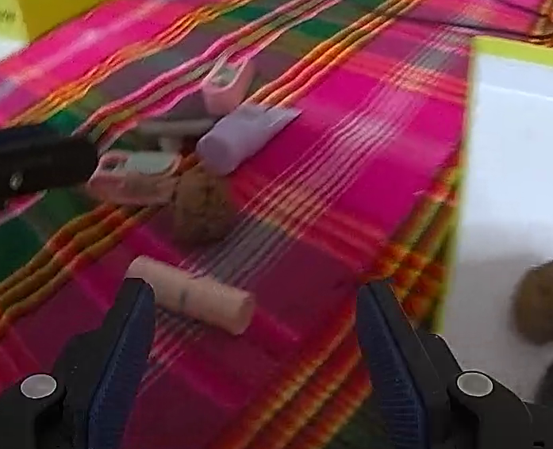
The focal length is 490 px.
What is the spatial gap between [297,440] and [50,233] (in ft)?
0.513

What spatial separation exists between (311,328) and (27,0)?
41.5 centimetres

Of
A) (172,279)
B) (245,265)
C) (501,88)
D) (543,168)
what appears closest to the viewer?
(172,279)

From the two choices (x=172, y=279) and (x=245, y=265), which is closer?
(x=172, y=279)

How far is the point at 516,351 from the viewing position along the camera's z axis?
16.2 cm

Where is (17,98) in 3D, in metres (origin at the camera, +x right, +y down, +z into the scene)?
(-0.199, -0.093, 0.331)

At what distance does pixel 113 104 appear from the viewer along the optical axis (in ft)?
1.008

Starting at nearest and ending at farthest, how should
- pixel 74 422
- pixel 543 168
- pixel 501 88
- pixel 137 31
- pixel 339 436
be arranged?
pixel 74 422
pixel 339 436
pixel 543 168
pixel 501 88
pixel 137 31

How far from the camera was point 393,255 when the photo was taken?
0.201 metres

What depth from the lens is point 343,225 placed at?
0.216 metres

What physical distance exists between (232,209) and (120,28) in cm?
28.0

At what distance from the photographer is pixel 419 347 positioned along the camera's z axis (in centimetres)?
9.1

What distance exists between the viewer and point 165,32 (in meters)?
0.381

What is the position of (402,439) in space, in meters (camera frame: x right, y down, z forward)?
(0.022, 0.038, 0.078)

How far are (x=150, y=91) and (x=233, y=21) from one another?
0.115 metres

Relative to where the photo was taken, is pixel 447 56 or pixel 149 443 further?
pixel 447 56

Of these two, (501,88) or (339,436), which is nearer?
(339,436)

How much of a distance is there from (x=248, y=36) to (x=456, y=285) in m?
0.258

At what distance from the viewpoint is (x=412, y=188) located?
228mm

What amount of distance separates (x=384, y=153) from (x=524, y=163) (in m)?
0.076

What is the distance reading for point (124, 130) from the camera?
0.283 m

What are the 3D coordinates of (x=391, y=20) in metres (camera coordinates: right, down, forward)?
(0.095, -0.162, 0.362)

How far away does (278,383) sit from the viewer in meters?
0.167
